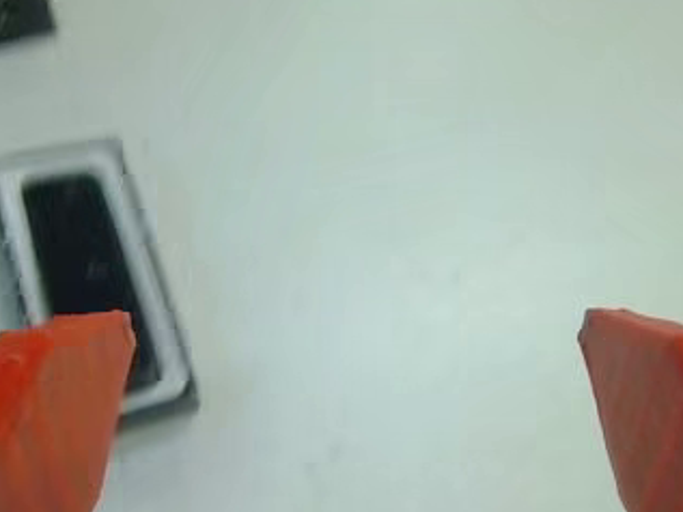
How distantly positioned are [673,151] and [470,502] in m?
0.21

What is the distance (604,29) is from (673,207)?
107 mm

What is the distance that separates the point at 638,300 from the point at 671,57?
14.9 centimetres

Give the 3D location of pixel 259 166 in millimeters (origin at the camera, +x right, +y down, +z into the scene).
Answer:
(-35, -37, 290)

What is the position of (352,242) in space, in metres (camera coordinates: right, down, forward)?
(0.005, -0.005, 0.281)

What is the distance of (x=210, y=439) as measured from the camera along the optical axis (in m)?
0.23

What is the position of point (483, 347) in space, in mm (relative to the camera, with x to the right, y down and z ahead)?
(60, 38, 268)

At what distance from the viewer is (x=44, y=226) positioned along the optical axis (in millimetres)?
233

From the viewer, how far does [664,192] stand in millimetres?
324

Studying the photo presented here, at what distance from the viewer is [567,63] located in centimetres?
35.0

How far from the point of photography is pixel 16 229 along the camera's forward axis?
0.758 ft

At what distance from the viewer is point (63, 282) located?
22.5cm

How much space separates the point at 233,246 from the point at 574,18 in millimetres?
225

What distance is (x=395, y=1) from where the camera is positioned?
0.35m

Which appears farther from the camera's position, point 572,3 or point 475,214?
point 572,3

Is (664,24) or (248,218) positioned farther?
(664,24)

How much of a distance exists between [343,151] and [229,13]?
0.09m

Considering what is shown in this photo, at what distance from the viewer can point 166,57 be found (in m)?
0.31

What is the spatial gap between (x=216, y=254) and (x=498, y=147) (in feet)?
0.47

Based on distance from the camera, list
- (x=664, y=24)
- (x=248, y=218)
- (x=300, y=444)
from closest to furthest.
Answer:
(x=300, y=444) → (x=248, y=218) → (x=664, y=24)

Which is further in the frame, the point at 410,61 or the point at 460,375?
the point at 410,61

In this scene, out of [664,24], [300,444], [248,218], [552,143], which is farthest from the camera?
[664,24]

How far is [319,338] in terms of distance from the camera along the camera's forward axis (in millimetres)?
257
